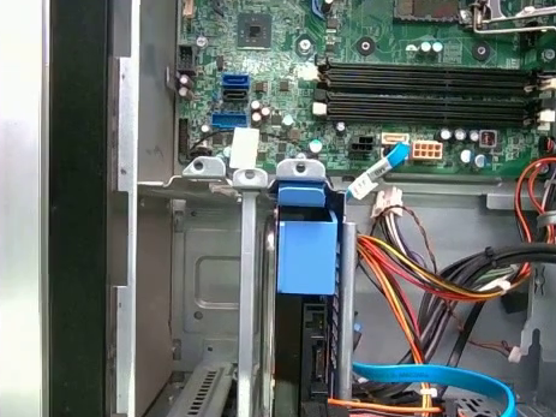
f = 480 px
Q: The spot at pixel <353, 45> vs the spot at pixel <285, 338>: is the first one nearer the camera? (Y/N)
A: N
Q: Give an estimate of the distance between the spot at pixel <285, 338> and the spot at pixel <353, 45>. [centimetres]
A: Roughly 21 centimetres
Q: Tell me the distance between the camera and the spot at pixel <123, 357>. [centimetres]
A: Roughly 16 centimetres
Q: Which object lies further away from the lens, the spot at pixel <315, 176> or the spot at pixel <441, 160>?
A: The spot at pixel <441, 160>
